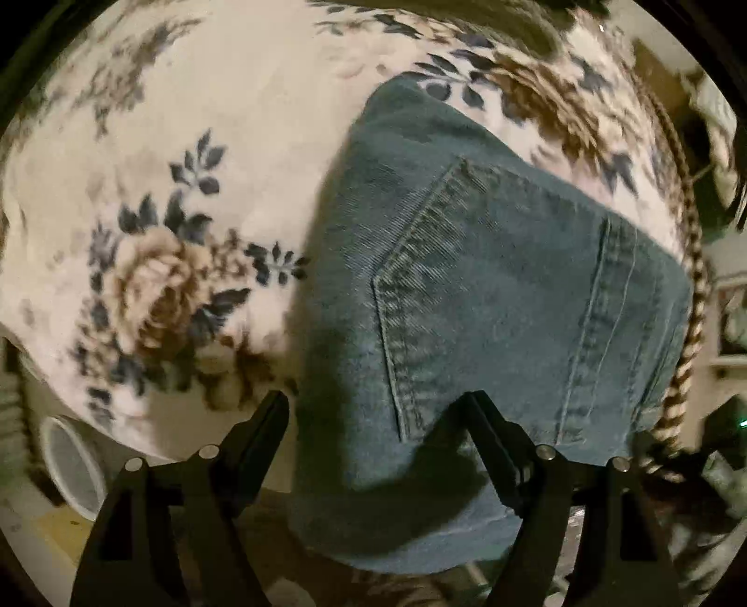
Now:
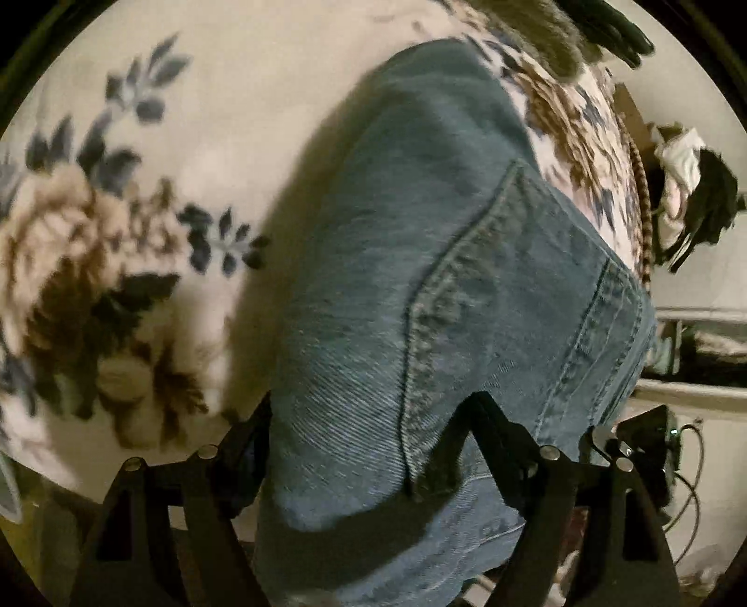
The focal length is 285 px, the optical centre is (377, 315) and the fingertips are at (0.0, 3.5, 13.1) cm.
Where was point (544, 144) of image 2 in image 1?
[525, 129]
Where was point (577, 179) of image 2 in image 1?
[574, 151]
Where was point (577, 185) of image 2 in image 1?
[574, 157]
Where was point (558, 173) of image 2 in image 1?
[546, 152]
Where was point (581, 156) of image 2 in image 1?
[578, 127]
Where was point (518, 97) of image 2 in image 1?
[491, 94]
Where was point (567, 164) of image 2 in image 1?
[558, 140]
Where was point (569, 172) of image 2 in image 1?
[561, 147]
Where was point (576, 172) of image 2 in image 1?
[571, 144]
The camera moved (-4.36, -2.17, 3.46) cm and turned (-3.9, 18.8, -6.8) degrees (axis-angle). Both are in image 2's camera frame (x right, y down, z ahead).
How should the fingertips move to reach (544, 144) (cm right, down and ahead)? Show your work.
Match in image 1: (525, 129)
Lens distortion: significant, but it mostly cancels in the depth
With the camera's turn undone = (525, 129) rotated by (3.9, -18.8, 6.8) degrees = (444, 137)
Shift in x = 444 - 544 = -100 px
Pixels from centre = 444 - 377 = 67 px
Depth = (focal length · move right - pixels from centre · move ahead) / shift = (285 · (-4.36) - 67 · 3.46) / (-100) = (-1242.6 - 231.82) / (-100) = -1474.42 / (-100) = 14.7 cm
Right of the camera ≈ 11.7 cm
Down from the camera ≈ -12.0 cm
From the fingertips = (right, down, depth) - fingertips = (11.7, -12.0, 14.7) - (0.0, 3.5, 13.1) = (11.7, -15.5, 1.6) cm
Between the fingers? no
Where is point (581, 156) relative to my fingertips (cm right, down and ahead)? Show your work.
Match in image 1: (578, 127)
Lens distortion: too large to triangulate
Estimated depth ≈ 18.2 cm
Right of the camera ≈ 19.0 cm
Down from the camera ≈ -14.9 cm
From the fingertips = (right, down, depth) - fingertips = (19.0, -14.9, 18.2) - (0.0, 3.5, 13.1) = (19.0, -18.4, 5.1) cm
Between the fingers? no
